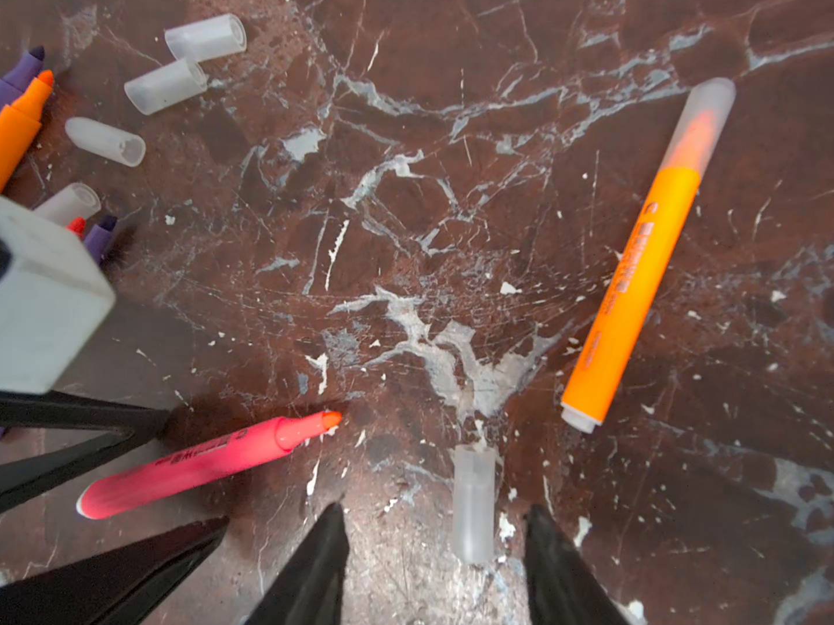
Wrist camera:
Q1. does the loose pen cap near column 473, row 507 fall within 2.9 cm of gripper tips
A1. no

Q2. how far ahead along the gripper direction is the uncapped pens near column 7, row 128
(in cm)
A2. approx. 17.0 cm

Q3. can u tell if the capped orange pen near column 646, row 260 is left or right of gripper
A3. right

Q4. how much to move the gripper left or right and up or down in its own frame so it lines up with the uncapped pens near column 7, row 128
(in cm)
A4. left by 22.6 cm, up by 6.9 cm

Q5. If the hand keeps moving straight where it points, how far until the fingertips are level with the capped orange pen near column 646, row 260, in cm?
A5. approx. 7.2 cm

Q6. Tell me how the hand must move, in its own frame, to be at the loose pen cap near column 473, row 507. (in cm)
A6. right by 1.9 cm, down by 5.1 cm, forward by 4.2 cm

